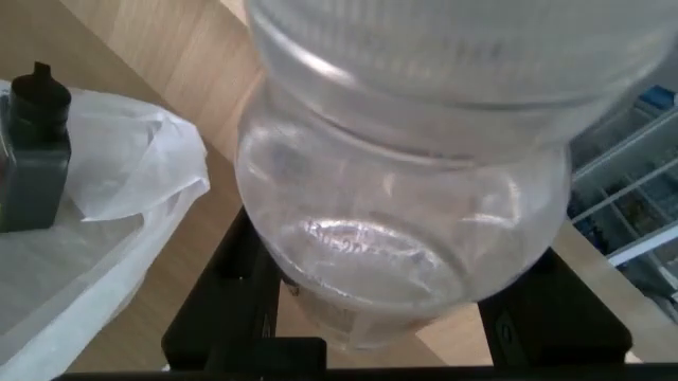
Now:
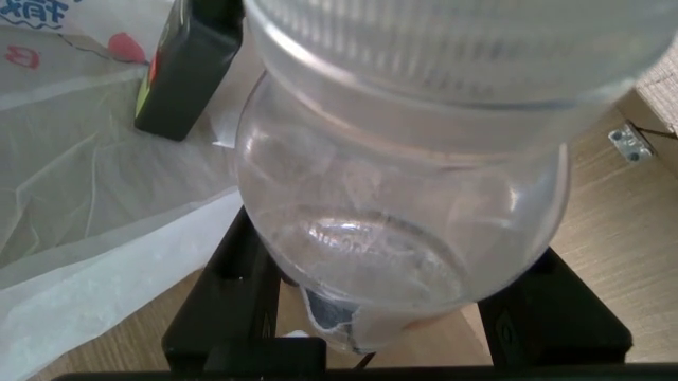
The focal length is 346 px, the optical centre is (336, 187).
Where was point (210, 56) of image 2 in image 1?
[45, 171]
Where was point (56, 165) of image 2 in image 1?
out of view
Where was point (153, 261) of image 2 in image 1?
[50, 353]
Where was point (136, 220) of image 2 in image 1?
[31, 311]
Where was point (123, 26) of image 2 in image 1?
out of view
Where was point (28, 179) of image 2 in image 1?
out of view
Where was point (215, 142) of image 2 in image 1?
[83, 217]
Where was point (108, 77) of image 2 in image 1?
out of view
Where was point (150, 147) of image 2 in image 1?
[23, 244]
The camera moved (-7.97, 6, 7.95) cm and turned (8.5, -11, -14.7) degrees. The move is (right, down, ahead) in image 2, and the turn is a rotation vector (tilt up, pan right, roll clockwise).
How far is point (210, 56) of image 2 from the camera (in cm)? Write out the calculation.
In image 1: (45, 171)
Lens distortion: small
With the camera's turn undone = (45, 171) rotated by (-8.5, 11, 14.7) degrees = (150, 165)
Parallax in y = 165 - 56 = 109 px
Pixels from centre = 165 - 187 = -22 px
Depth = (focal length · move down - pixels from centre · move ahead) / parallax = (346 · 6 - (-22) · 7.95) / 109 = (2076 - (-174.9)) / 109 = 2250.9 / 109 = 20.7 cm
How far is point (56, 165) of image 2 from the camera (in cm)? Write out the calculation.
In image 1: out of view, so can't triangulate
Depth ≈ 19.6 cm
